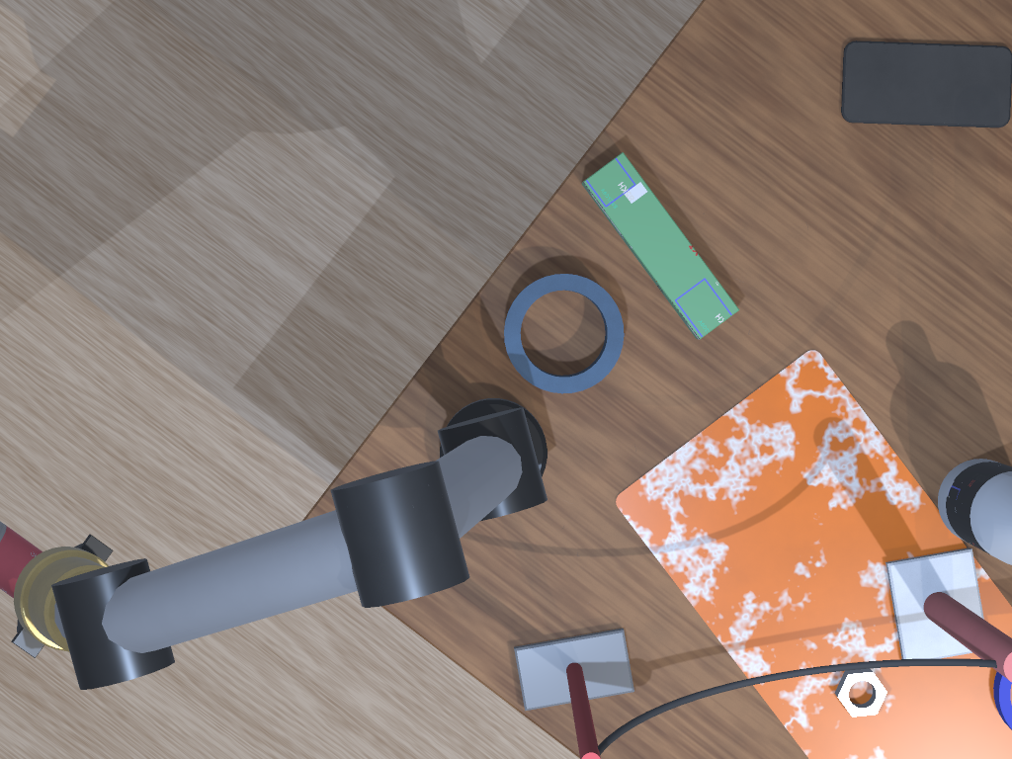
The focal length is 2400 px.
What's the depth to the nut? The range from the camera to the nut is 2.13 m.
Sanity check: how long is the box really? The estimate for the length of the box is 0.17 m.
How wide does the nut measure? The real width of the nut is roughly 0.04 m.
Determine the physical width of the roll of tape at (597, 366). The real width of the roll of tape at (597, 366) is roughly 0.10 m.
Give the depth of the box relative to the camera. Relative to the camera, the box sits at a depth of 2.10 m.
Would you say the box is wider than 0.07 m? No
Straight-line distance, the nut at (872, 703) to the phone at (926, 84)? Measured in 3D, the distance from the nut at (872, 703) to the phone at (926, 84) is 0.55 m.
